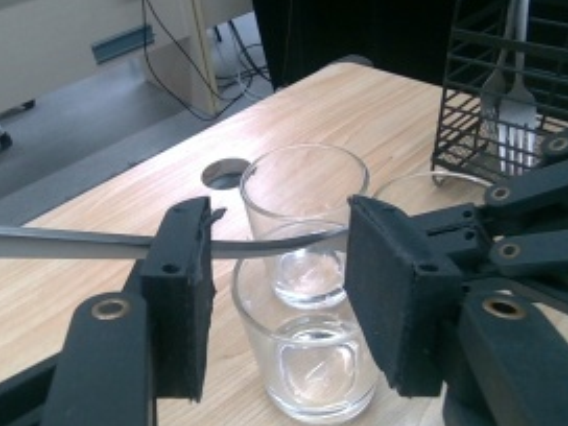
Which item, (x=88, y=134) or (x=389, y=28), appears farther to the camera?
(x=88, y=134)

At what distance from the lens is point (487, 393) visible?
60 mm

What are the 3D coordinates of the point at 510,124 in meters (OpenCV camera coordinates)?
(0.154, -0.061, 0.326)

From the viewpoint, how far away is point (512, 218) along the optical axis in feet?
0.50

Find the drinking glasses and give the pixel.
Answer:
[303, 343]

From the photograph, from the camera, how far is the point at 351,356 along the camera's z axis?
0.20 meters

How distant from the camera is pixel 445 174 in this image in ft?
0.84

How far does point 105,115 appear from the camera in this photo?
1.83m

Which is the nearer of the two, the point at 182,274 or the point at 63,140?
the point at 182,274

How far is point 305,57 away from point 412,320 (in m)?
1.49

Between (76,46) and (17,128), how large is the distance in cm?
73.8

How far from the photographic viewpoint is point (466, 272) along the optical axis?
0.14m

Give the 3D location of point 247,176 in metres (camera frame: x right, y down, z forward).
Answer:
(-0.023, -0.022, 0.270)

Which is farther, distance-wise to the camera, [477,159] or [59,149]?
[59,149]

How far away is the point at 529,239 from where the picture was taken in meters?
0.13

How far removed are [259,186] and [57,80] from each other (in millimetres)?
1284

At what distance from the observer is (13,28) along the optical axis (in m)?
1.16

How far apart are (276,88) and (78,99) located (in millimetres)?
1014
